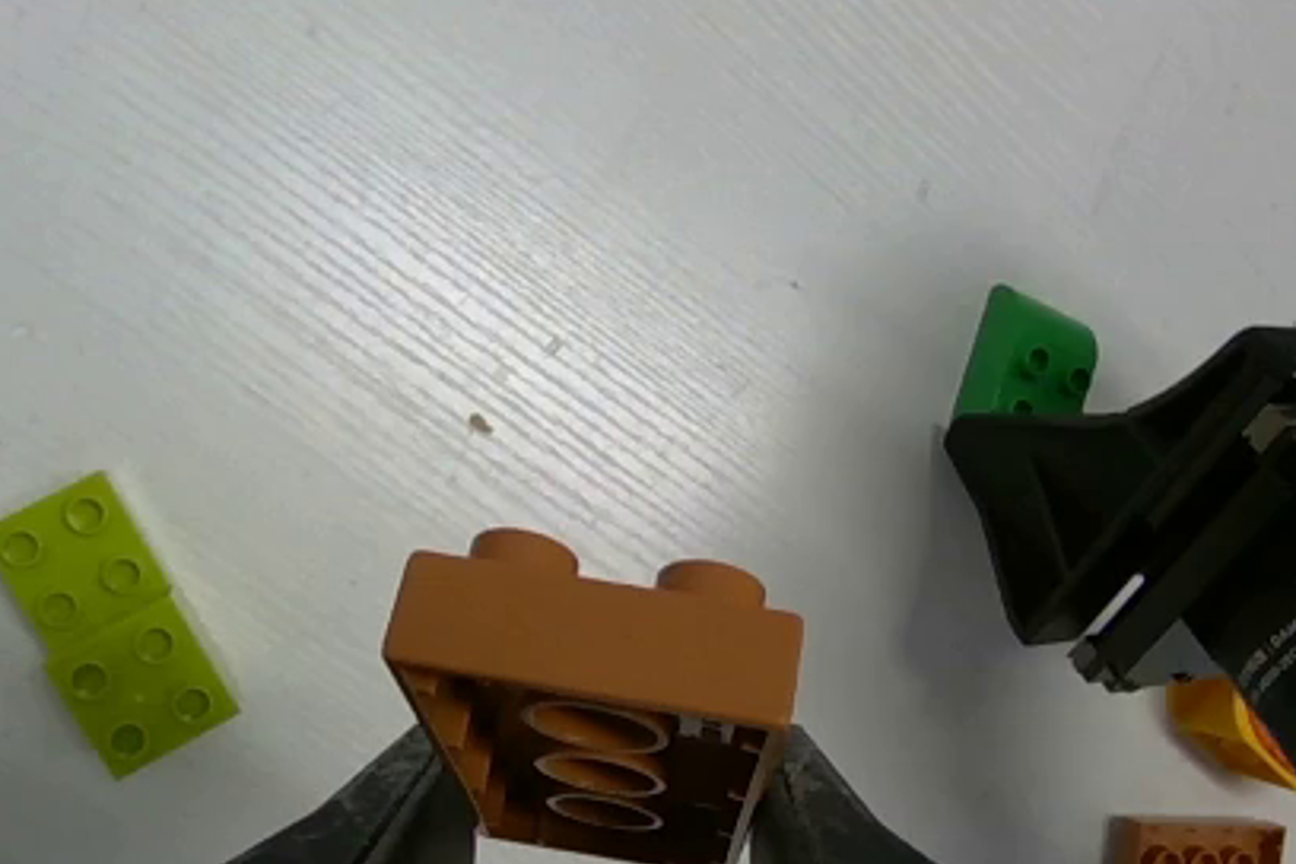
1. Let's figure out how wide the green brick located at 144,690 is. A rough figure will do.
3 cm
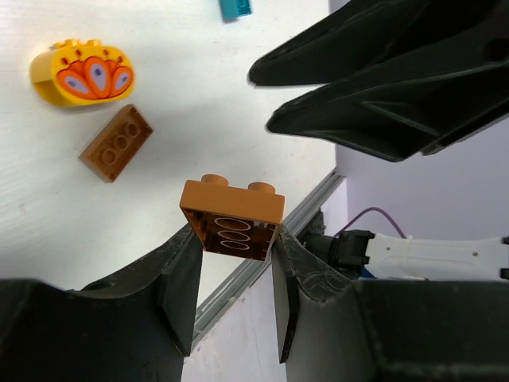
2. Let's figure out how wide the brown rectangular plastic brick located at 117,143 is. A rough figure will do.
3 cm
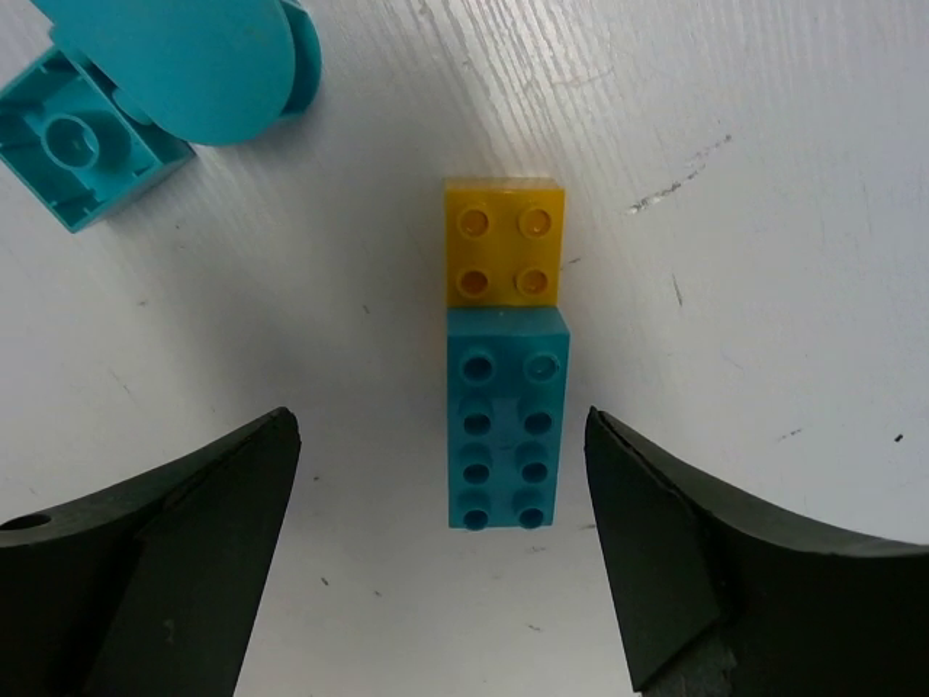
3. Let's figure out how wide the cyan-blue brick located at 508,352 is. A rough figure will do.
3 cm
